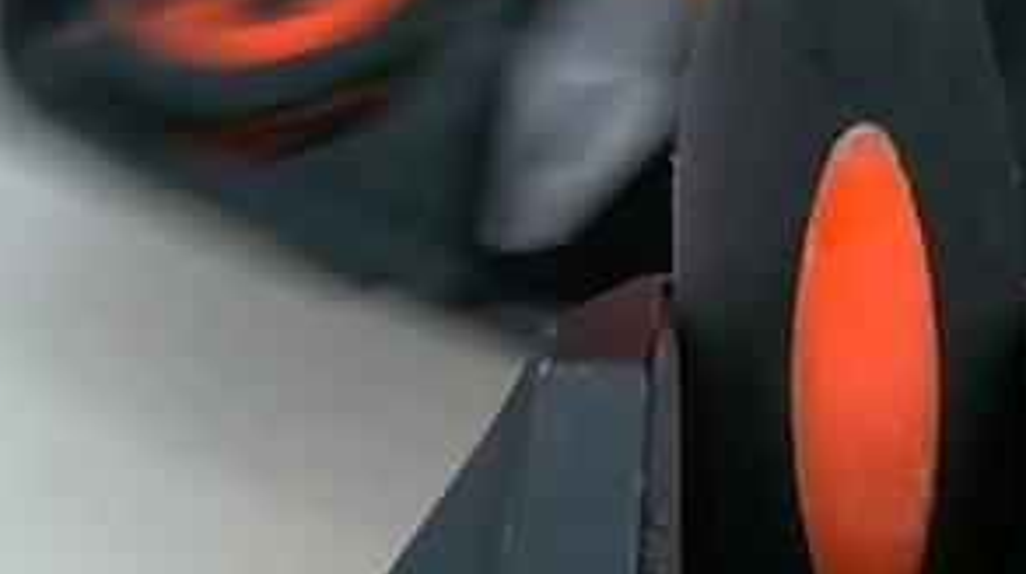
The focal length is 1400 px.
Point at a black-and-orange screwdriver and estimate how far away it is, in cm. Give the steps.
Position in the image: (849, 208)
Opposite edges: (680, 136), (1006, 129)
Size in pixels = √((1006 - 680)² + (136 - 129)²) = 326 px
True size ≈ 2.0 cm
Depth = focal length · true size / size in pixels = 1400 · 2.0 / 326 = 8.6 cm
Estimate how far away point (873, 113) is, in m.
0.084
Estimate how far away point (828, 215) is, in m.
0.082
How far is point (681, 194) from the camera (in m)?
0.088
